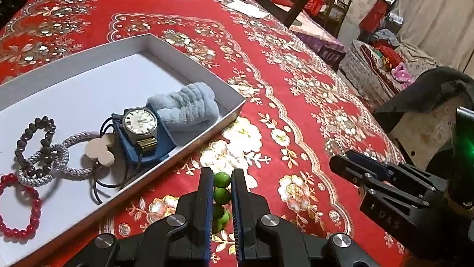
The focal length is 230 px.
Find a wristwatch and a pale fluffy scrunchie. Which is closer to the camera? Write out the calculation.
Wristwatch: pixel (140, 123), depth ≈ 21.9 cm
Pale fluffy scrunchie: pixel (188, 110), depth ≈ 25.5 cm
Compare the depths: 21.9 < 25.5
Closer: wristwatch
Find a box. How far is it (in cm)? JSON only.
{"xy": [79, 89], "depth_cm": 27.5}
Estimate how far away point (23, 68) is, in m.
0.270
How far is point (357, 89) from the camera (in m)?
2.517
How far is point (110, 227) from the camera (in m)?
0.175
